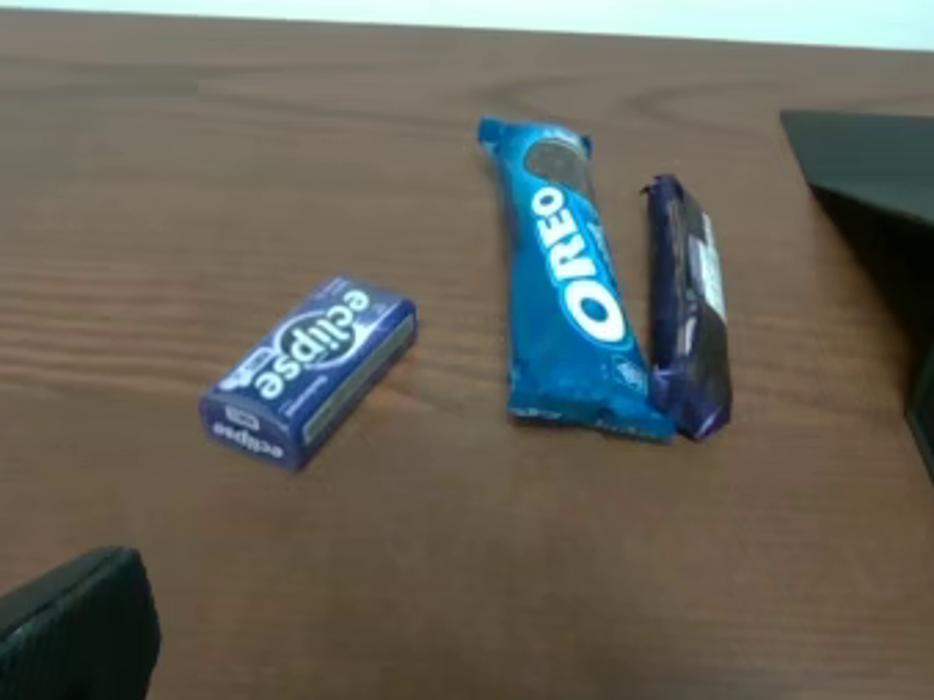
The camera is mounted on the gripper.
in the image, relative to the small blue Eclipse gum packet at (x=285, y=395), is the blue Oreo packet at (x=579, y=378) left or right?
right
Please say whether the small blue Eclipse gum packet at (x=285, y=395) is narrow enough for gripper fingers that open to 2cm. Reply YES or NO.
NO
